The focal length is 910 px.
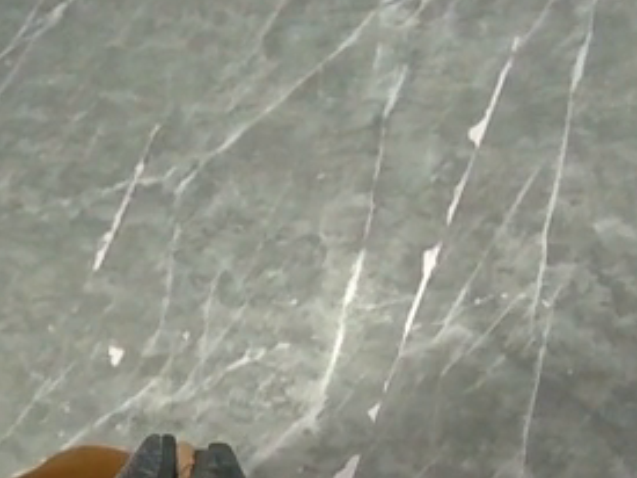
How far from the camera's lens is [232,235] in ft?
1.803

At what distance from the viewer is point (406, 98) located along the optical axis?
0.527 metres

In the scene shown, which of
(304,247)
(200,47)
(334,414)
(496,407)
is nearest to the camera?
(496,407)

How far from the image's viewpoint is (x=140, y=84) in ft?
2.076

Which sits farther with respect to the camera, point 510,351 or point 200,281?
point 200,281

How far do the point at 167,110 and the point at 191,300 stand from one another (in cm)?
14.0

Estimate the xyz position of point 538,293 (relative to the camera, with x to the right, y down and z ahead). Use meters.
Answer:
(0.105, 0.027, 0.452)

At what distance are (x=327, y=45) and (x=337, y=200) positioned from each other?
10.3cm

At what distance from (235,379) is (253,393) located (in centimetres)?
1.6

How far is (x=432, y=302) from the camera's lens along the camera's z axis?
0.475 meters

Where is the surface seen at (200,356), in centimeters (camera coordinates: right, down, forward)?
(-7.0, 6.9, 52.9)

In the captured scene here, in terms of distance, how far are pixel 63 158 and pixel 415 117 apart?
265 millimetres

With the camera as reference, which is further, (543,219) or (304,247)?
(304,247)

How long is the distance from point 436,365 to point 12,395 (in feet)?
0.966

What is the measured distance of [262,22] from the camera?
599 mm

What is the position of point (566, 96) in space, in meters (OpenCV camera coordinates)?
(0.123, -0.070, 0.484)

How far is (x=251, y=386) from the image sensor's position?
1.659ft

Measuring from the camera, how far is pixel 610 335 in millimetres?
430

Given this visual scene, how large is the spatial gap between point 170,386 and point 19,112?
0.904 feet

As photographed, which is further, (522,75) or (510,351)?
(522,75)

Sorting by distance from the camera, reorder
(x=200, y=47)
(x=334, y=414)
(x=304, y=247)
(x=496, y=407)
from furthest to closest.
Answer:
1. (x=200, y=47)
2. (x=304, y=247)
3. (x=334, y=414)
4. (x=496, y=407)

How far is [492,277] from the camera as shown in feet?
1.528

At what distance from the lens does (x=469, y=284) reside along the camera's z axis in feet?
1.542
